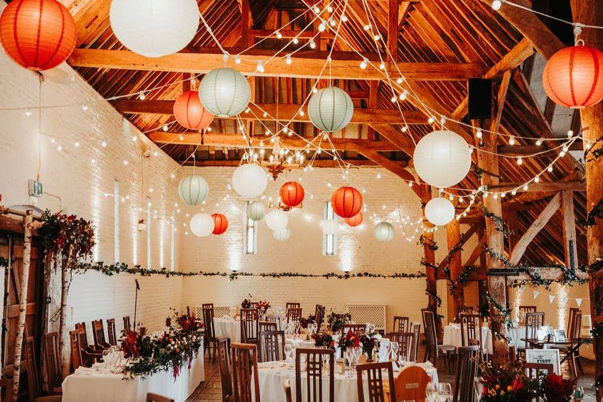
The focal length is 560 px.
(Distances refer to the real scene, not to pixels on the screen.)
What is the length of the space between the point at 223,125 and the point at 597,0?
10610 millimetres

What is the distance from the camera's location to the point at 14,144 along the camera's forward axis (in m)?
6.47

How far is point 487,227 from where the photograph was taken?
8430 millimetres

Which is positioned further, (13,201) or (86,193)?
(86,193)

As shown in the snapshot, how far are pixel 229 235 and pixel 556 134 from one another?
28.7 feet

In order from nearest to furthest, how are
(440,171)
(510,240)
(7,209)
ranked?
(440,171) → (7,209) → (510,240)

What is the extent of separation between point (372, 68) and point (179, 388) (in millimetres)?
4855

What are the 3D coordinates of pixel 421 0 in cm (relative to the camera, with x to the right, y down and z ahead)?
(171, -286, 806)

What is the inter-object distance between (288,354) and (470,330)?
190 inches

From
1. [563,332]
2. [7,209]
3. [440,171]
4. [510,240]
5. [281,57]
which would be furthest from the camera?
[510,240]

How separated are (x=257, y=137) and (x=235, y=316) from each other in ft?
13.4

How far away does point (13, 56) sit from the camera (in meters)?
3.70

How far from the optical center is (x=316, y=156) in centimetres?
1495

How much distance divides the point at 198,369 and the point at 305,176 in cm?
794

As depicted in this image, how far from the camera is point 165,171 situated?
13711mm

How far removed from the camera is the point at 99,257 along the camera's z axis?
9148mm

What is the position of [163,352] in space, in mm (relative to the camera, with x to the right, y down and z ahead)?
(-1372, 1503, 5621)

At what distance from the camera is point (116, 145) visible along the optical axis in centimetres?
1012

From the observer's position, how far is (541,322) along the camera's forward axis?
34.6ft

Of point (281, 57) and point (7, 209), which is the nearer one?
point (7, 209)

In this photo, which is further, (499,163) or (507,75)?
(499,163)

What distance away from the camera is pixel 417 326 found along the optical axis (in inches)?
273

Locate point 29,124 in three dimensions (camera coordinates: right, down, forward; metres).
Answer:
(-3.31, -0.94, 6.87)
